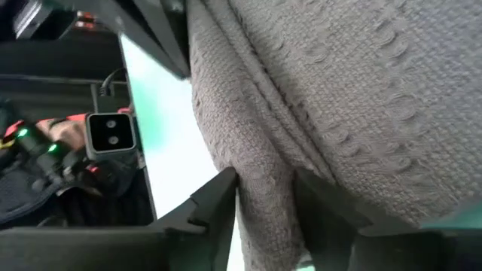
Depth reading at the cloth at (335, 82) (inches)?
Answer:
3.9
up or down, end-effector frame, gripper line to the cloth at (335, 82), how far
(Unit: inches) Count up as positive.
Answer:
+1.6
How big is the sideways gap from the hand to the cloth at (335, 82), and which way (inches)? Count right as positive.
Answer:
+1.1
